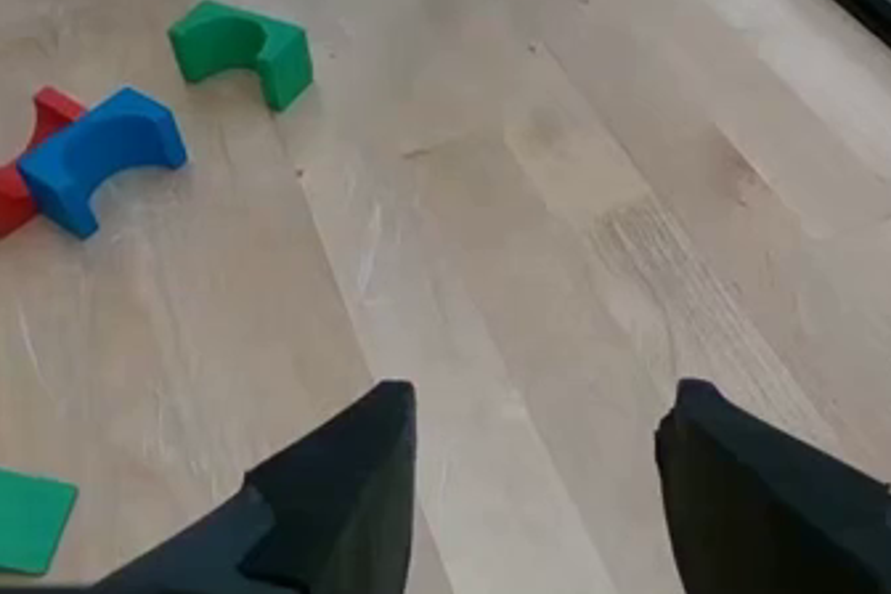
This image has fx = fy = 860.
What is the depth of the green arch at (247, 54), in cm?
39.8
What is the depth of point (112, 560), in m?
0.270
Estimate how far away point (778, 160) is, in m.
0.380
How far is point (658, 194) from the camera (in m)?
0.368
